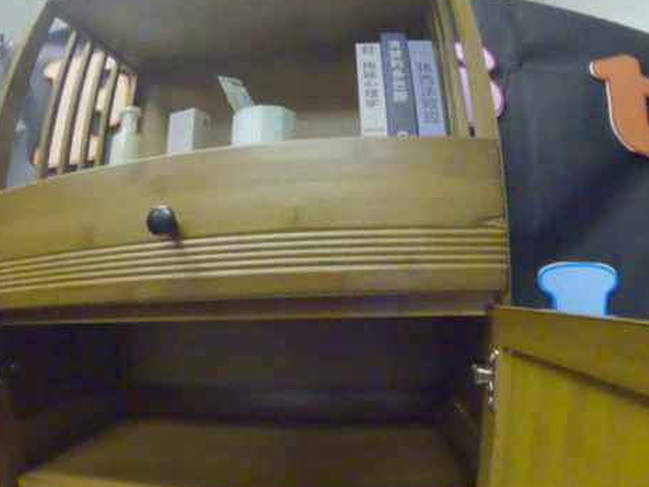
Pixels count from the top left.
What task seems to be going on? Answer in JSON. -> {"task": "opening or closing a cabinet, or reaching into it"}
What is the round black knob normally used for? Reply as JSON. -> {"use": "pulling the drawer open and pushing it closed"}
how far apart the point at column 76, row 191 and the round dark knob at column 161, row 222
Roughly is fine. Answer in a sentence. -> I'd say 103 mm.
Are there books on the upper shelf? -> Yes, three books stand upright on the upper shelf.
